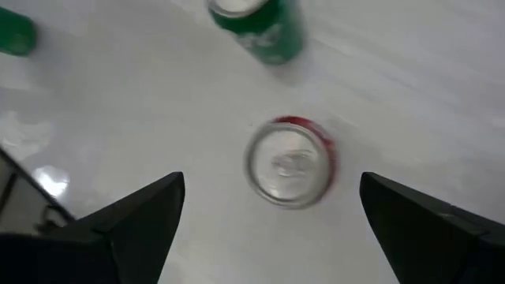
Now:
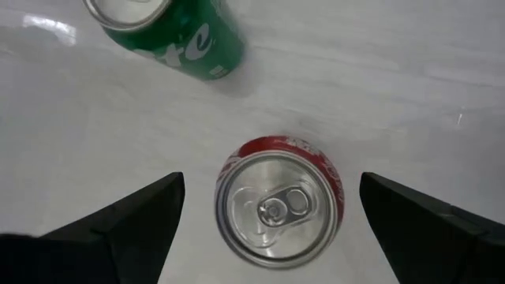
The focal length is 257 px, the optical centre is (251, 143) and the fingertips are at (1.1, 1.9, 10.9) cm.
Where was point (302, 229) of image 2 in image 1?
[301, 183]
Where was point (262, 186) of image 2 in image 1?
[282, 147]
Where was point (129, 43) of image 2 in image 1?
[223, 24]
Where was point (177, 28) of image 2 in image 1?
[258, 22]
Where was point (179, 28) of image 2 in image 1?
[260, 23]
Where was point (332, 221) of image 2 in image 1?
[323, 184]
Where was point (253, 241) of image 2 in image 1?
[265, 181]
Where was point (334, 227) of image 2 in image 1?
[322, 189]
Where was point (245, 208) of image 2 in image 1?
[266, 158]
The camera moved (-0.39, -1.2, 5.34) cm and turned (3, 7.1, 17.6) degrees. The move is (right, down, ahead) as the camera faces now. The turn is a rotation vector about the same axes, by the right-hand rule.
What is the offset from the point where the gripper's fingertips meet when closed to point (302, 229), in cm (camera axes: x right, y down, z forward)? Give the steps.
In image 1: (301, 183)
Lens distortion: small
Without the rotation = (301, 183) rotated by (-3, -7.1, -17.6) degrees = (281, 184)
Disparity in y = 184 - 229 = -45 px
Pixels from centre = 184 - 143 = 41 px
Depth = (focal length × move down - pixels from centre × move ahead) / disparity = (257 × (-1.2) - 41 × 5.34) / (-45) = (-308.4 - 218.94) / (-45) = -527.34 / (-45) = 11.7 cm
Right of the camera = (x - centre x) × depth / focal length = (302 - 251) × 11.7 / 257 = 2.3 cm
Down from the camera = (y - centre y) × depth / focal length = (229 - 143) × 11.7 / 257 = 3.9 cm
From the fingertips = (right, down, depth) - fingertips = (2.3, 3.9, 11.7) - (1.1, 1.9, 10.9) = (1.2, 2.0, 0.8) cm
Would the fingertips close on that exact spot? no
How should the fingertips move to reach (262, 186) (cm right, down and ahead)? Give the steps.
In image 1: (282, 147)
Lens distortion: small
Without the rotation = (282, 147) rotated by (-3, -7.1, -17.6) degrees = (252, 156)
Disparity in y = 156 - 186 = -30 px
Pixels from centre = 156 - 143 = 13 px
Depth = (focal length × move down - pixels from centre × move ahead) / disparity = (257 × (-1.2) - 13 × 5.34) / (-30) = (-308.4 - 69.42) / (-30) = -377.82 / (-30) = 12.6 cm
Right of the camera = (x - centre x) × depth / focal length = (262 - 251) × 12.6 / 257 = 0.5 cm
Down from the camera = (y - centre y) × depth / focal length = (186 - 143) × 12.6 / 257 = 2.1 cm
From the fingertips = (right, down, depth) - fingertips = (0.5, 2.1, 12.6) - (1.1, 1.9, 10.9) = (-0.6, 0.2, 1.7) cm
Would the fingertips close on that exact spot? maybe
